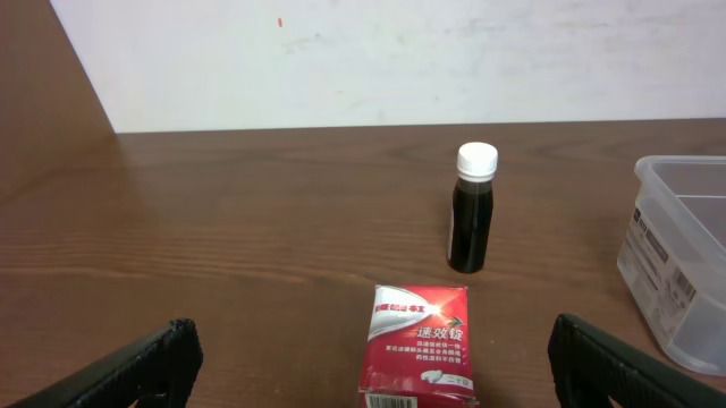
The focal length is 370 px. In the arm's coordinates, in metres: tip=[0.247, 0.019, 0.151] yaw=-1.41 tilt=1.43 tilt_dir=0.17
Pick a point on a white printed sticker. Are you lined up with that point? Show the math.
White printed sticker: pixel (657, 263)
Going straight down, the gripper lands: below the image
Gap right in the image ≈ 0.197 m
Gap up in the image ≈ 0.125 m
Image right, in the arm's axes = (cos(yaw), sin(yaw)) = (cos(-1.41), sin(-1.41)) = (0.160, -0.987)
Image up, in the arm's axes = (-sin(yaw), cos(yaw)) = (0.987, 0.160)
Move = gap right × image right + gap up × image up = 0.197 × (0.160, -0.987) + 0.125 × (0.987, 0.160) = (0.155, -0.174) m
New position = tip + move = (0.247, 0.019) + (0.155, -0.174) = (0.402, -0.155) m
Distance to move = √(0.155² + (-0.174)²) = 0.233 m
Lined up (within 0.02 m)? 0.233 ≥ 0.02, so no
